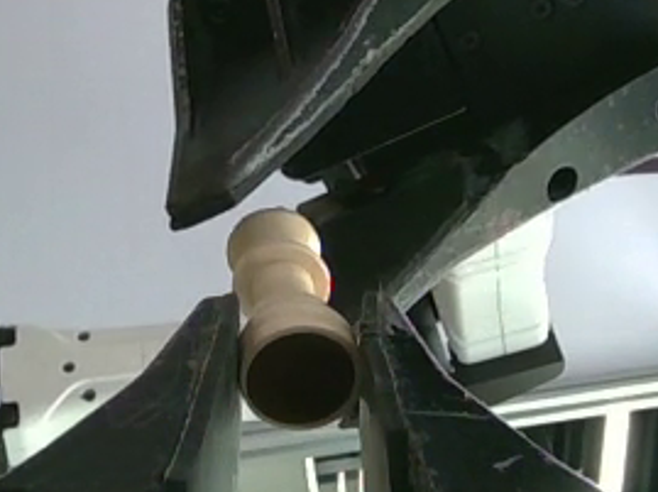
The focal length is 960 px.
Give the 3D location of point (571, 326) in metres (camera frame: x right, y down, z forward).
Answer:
(0.248, 0.082, 0.999)

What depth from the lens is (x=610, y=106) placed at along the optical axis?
21.9cm

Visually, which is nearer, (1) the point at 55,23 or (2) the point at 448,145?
(2) the point at 448,145

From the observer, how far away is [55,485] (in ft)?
0.256

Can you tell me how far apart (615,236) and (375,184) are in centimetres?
79.1

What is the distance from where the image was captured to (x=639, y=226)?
3.178ft

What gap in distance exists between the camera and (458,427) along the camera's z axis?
98 mm

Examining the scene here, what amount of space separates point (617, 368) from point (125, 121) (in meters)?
0.584

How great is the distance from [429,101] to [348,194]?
31mm

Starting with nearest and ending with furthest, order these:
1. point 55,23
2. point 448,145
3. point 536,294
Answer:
point 448,145 < point 536,294 < point 55,23

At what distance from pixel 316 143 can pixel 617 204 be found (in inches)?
30.26

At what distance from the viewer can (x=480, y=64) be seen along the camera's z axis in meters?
0.230

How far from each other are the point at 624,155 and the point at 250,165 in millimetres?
103

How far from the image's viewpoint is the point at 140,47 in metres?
0.784

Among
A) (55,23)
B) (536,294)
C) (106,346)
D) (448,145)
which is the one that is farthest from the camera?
(55,23)

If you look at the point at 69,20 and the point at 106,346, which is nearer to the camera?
the point at 106,346

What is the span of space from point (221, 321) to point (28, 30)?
2.258ft

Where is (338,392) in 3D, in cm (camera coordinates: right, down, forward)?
(0.1, 2.1, 13.7)

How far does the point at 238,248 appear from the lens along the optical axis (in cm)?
16.2

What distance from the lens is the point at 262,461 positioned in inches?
38.58

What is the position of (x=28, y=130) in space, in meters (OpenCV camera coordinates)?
(-0.253, -0.097, 0.791)

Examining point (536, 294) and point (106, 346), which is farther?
point (106, 346)

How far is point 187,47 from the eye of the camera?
0.673 feet
